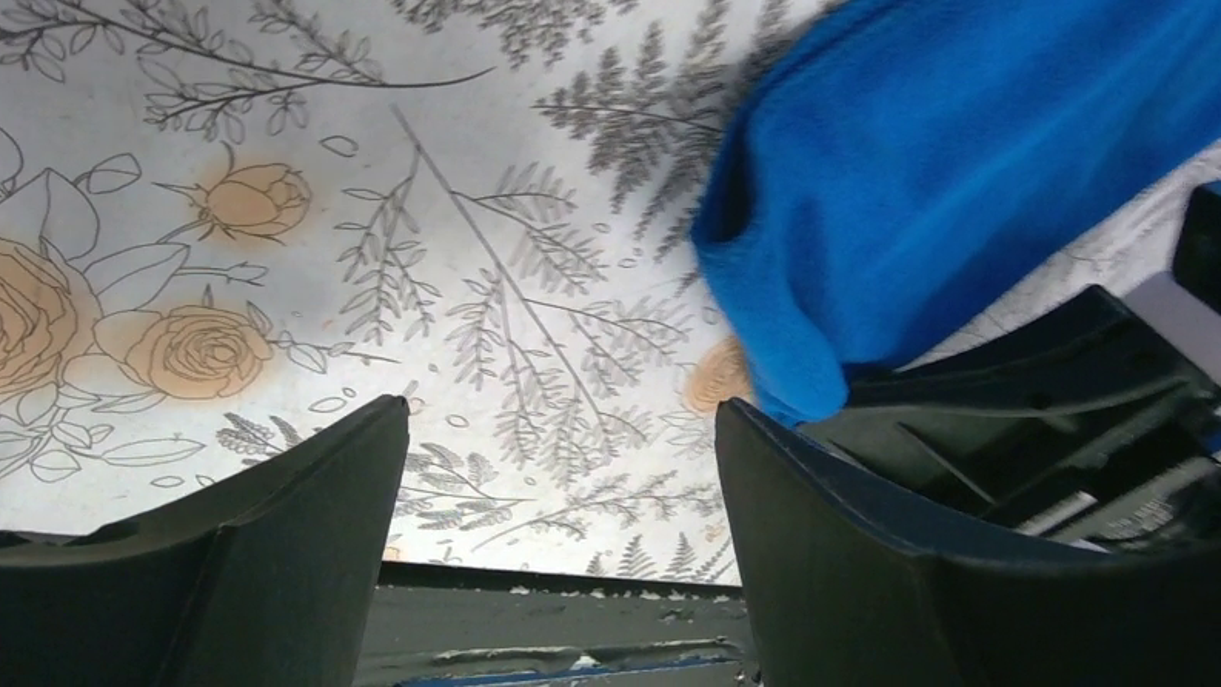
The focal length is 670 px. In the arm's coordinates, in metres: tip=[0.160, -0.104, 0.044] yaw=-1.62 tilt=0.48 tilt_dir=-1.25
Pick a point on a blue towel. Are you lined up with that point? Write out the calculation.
Blue towel: pixel (996, 94)
Going straight down, the gripper lands at: (492, 306)
Gap right in the picture ~ 0.158 m
Gap up in the picture ~ 0.038 m
Picture right, in the arm's axes = (cos(yaw), sin(yaw)) = (cos(-1.62), sin(-1.62)) = (-0.049, -0.999)
Picture up, in the arm's axes = (-sin(yaw), cos(yaw)) = (0.999, -0.049)
Move = gap right * picture right + gap up * picture up = 0.158 * (-0.049, -0.999) + 0.038 * (0.999, -0.049) = (0.030, -0.160) m
New position = tip + move = (0.160, -0.104) + (0.030, -0.160) = (0.190, -0.264) m
Distance to move = sqrt(0.030**2 + (-0.160)**2) = 0.163 m
Lined up (within 0.02 m)? 0.163 >= 0.02, so no
